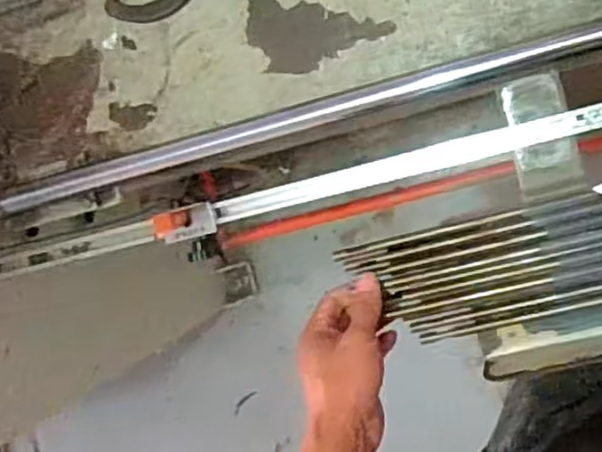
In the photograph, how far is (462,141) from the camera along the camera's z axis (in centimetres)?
73.0

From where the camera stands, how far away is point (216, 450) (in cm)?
158.7

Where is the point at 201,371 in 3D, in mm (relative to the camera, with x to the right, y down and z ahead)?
(-193, 297, 1535)

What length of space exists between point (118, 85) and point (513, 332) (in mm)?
483

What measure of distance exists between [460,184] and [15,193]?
749 mm

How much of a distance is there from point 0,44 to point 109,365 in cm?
72.7

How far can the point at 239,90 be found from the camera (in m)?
0.720

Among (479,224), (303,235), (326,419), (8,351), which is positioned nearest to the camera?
(326,419)

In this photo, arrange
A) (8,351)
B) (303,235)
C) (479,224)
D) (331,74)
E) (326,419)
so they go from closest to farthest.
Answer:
(326,419) → (479,224) → (331,74) → (8,351) → (303,235)

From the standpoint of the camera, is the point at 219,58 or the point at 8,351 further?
the point at 8,351

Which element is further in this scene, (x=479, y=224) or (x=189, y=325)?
(x=189, y=325)

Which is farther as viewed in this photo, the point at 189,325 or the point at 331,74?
the point at 189,325

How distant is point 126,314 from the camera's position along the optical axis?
4.460 ft

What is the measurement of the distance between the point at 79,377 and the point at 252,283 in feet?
1.164

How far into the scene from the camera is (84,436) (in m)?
1.670

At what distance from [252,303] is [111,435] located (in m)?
0.444

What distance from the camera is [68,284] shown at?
1.224m

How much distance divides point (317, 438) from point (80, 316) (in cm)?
84.3

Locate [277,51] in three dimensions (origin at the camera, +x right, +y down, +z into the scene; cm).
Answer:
(-2.1, -17.9, 70.9)

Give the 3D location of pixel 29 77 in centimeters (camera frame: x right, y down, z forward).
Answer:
(-27.8, -15.9, 78.8)

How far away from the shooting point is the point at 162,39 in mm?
747

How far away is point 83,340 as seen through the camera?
1.295 meters

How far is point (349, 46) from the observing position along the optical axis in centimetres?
68.6
